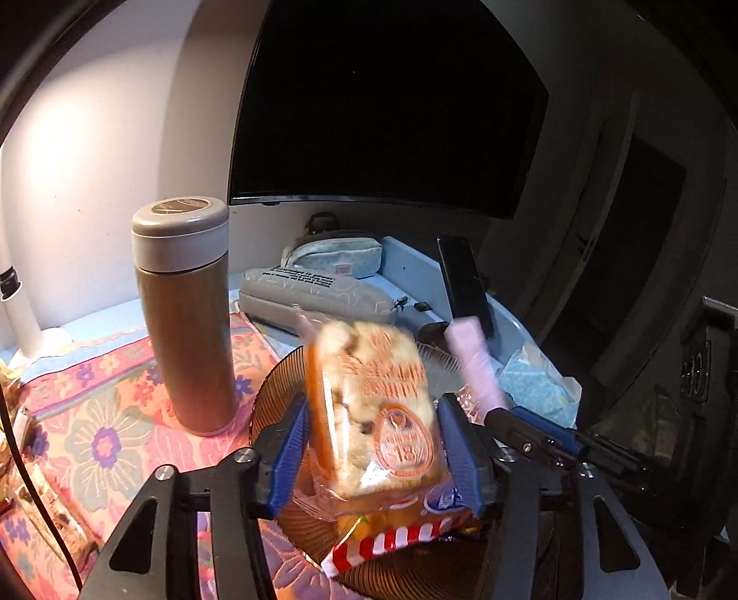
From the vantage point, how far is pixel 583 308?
69.90 inches

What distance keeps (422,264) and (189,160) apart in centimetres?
43.8

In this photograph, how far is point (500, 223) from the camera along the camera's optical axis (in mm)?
1075

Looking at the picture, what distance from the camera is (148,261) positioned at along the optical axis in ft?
0.409

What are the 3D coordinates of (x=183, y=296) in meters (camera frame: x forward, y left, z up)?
(0.147, 0.115, 0.019)

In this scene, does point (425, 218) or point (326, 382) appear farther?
point (425, 218)

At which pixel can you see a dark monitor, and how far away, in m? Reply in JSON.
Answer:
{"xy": [392, 116], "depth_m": 0.362}

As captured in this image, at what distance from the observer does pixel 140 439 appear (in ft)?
0.624

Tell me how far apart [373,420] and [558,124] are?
1649mm

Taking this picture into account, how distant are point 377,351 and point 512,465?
0.225 ft

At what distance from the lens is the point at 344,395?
0.328 feet

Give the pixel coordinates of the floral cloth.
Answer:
[102,439]

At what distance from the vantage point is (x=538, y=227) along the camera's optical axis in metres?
1.478

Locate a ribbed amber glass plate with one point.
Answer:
(272,406)

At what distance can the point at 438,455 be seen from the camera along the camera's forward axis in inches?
3.88

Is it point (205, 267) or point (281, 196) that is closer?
point (205, 267)

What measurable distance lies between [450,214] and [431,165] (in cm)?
33.9

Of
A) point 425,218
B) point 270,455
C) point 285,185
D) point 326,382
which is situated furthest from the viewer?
point 425,218

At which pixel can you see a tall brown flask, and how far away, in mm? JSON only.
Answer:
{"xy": [185, 323], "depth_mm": 157}

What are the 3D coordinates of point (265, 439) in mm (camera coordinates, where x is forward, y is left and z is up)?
(84, 34, -37)

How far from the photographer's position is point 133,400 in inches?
8.48

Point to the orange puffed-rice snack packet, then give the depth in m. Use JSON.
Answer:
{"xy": [369, 393], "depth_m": 0.103}
